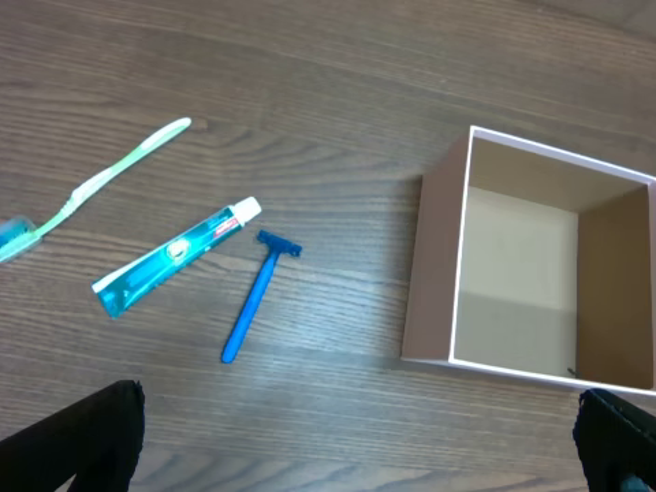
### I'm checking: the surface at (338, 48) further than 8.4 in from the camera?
yes

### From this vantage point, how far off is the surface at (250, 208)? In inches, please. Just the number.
15.2

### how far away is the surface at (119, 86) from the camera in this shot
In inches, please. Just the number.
16.4

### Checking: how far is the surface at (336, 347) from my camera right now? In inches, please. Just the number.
15.4

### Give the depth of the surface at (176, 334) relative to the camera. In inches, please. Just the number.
14.7

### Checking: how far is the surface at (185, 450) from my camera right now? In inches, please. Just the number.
13.9

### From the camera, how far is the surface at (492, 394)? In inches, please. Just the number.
15.9

